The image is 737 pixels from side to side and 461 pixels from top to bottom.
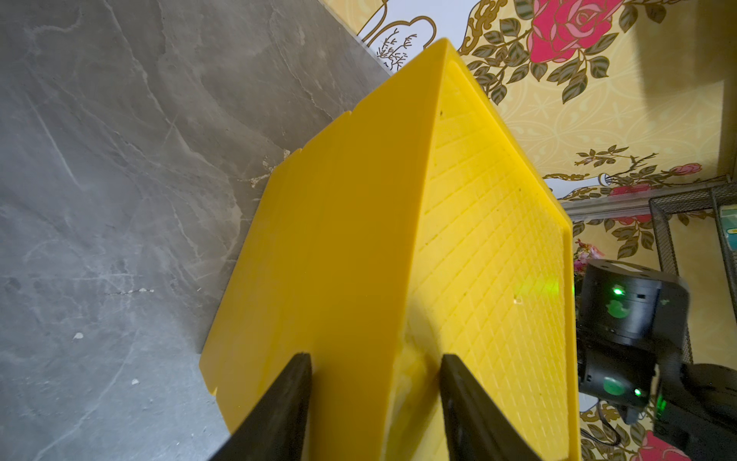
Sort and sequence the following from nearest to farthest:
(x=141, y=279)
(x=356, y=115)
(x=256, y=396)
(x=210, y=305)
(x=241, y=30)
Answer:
(x=256, y=396), (x=356, y=115), (x=141, y=279), (x=210, y=305), (x=241, y=30)

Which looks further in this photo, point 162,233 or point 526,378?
point 162,233

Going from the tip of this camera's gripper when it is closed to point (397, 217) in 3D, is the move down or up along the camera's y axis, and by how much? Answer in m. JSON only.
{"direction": "up", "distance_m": 0.053}

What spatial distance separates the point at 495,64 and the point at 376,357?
475mm

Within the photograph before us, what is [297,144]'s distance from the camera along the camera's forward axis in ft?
1.00

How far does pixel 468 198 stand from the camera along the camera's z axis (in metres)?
0.12

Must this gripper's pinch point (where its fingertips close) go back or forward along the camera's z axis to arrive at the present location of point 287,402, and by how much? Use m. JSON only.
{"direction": "back", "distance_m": 0.024}

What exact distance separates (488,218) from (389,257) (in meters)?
0.07

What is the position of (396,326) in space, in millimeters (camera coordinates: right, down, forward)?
(8, 30, 80)

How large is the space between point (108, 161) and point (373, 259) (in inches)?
9.30

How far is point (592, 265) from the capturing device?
0.26 meters

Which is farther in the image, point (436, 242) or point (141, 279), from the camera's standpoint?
point (141, 279)

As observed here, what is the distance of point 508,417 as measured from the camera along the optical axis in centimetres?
12.1

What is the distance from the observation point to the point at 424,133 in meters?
0.10

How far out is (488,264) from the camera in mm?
129

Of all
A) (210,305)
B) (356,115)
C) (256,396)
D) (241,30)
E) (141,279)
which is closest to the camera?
(256,396)

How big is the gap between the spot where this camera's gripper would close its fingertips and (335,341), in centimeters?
1.6

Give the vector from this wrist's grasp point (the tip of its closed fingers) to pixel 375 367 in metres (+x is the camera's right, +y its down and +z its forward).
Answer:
(0.002, -0.009, -0.016)

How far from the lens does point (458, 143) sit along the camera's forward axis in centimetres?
12.4

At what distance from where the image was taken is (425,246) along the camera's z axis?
0.322ft

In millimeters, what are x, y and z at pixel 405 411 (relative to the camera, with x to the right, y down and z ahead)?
(11, 53, 78)

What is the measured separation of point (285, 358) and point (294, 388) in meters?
0.05

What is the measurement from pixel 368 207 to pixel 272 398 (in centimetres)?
7.3

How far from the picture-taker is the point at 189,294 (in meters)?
0.22

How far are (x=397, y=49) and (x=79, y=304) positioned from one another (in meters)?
0.47

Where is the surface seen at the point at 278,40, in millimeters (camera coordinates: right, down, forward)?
(-108, -204, 304)

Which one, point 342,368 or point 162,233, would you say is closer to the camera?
point 342,368
